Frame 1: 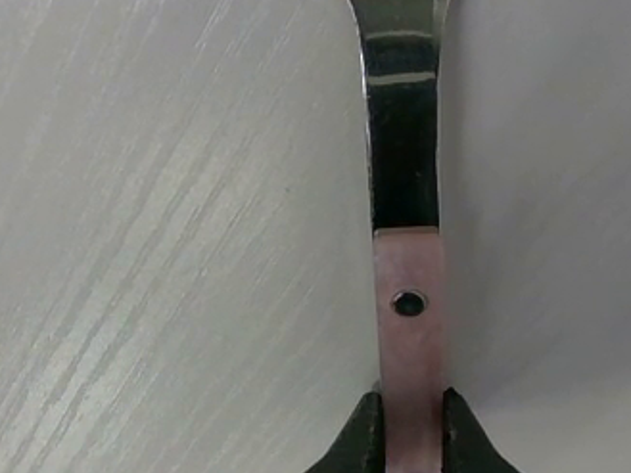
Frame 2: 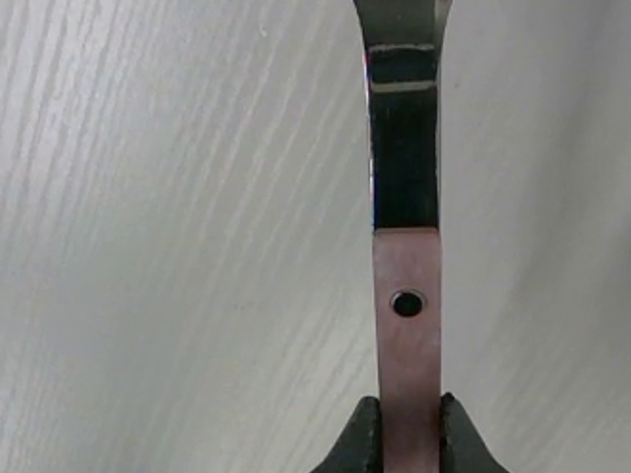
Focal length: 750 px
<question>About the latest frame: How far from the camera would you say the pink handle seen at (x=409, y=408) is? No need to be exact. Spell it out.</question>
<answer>Thirteen centimetres.</answer>
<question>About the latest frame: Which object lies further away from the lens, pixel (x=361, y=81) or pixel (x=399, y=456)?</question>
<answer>Pixel (x=361, y=81).</answer>
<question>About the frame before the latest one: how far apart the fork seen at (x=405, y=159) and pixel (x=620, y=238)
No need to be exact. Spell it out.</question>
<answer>Four centimetres.</answer>
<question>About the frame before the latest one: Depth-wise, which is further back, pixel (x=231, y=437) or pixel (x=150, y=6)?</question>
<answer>Pixel (x=231, y=437).</answer>
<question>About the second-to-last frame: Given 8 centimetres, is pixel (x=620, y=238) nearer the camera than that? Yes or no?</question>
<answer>No.</answer>
